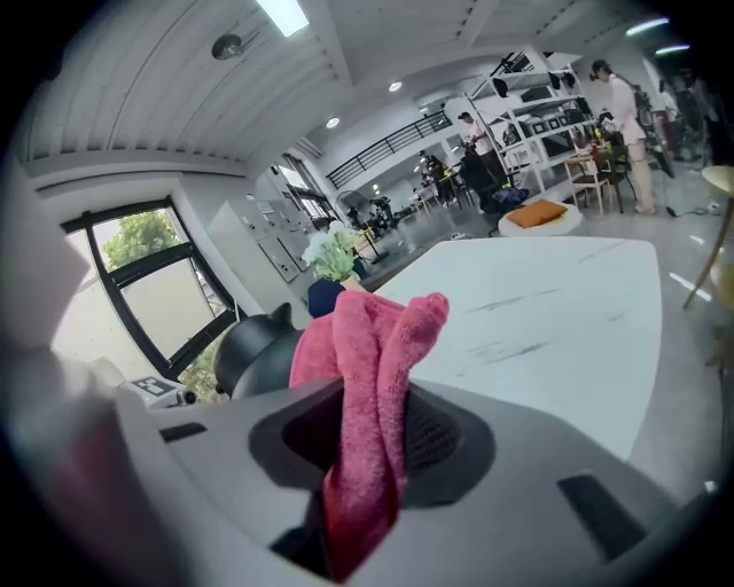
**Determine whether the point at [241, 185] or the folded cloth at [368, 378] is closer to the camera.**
The folded cloth at [368, 378].

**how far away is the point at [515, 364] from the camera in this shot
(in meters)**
About 0.178 m from the camera.

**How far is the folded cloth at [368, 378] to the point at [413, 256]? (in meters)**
I'd say 2.549 m.

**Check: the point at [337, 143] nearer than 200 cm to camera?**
no

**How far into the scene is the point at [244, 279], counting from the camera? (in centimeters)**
Maybe 138.9 cm.

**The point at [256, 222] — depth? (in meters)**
Looks like 1.323 m.

